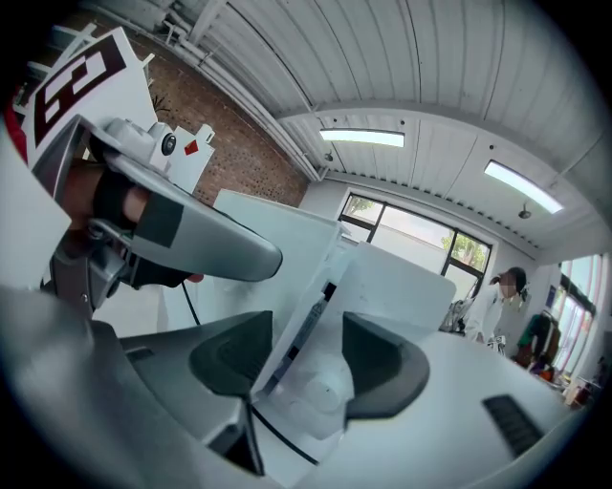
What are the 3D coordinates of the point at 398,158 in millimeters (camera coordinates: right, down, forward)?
(1560, -1374, 1958)

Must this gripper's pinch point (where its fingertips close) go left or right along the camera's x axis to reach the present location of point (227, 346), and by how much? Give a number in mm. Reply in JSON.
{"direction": "left", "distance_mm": 28}

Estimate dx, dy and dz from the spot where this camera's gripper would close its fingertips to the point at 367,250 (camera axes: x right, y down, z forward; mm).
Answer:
(65, -44, 20)

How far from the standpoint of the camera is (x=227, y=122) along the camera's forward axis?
67.25 inches

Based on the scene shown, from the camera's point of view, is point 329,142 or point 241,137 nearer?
point 241,137

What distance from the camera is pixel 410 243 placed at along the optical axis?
2.553 m

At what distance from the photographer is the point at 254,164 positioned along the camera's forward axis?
2409 mm

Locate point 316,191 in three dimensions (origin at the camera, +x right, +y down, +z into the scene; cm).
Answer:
(30.1, -128.1, 364.0)

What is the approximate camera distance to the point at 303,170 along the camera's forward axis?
3232mm

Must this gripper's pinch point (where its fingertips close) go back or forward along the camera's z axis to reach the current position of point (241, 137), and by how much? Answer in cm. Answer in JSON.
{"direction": "forward", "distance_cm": 188.7}

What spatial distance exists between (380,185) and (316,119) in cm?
184.0

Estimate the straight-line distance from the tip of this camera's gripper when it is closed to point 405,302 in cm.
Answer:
9.0

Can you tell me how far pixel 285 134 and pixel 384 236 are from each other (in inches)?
110.60

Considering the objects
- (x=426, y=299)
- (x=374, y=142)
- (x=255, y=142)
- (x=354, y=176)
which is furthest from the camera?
(x=354, y=176)

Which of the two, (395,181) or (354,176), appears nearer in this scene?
(395,181)

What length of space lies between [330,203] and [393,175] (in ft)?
5.020

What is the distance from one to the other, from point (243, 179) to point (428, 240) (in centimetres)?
376.5

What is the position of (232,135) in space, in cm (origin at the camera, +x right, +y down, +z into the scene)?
(-115.2, -169.9, 187.5)

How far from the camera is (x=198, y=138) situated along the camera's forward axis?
3.794 ft

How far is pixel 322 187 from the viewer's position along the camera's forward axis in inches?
140.75

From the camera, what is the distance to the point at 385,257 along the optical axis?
0.116 metres

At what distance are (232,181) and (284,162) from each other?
122.0cm

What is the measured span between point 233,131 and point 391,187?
314.7 centimetres

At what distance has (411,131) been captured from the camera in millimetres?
1353

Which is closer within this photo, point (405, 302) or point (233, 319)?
point (233, 319)

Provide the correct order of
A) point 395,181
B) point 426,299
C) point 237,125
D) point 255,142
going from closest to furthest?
1. point 426,299
2. point 237,125
3. point 255,142
4. point 395,181

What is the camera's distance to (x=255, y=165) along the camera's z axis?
7.976 ft
